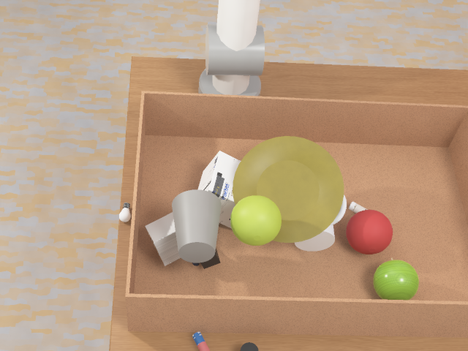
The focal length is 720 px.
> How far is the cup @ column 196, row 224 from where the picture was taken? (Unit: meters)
Approximately 1.1 m.
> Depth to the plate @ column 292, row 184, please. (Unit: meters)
Approximately 1.2 m.
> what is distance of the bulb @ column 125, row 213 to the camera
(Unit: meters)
Approximately 1.2 m.
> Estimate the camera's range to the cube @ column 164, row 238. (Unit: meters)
Approximately 1.1 m.
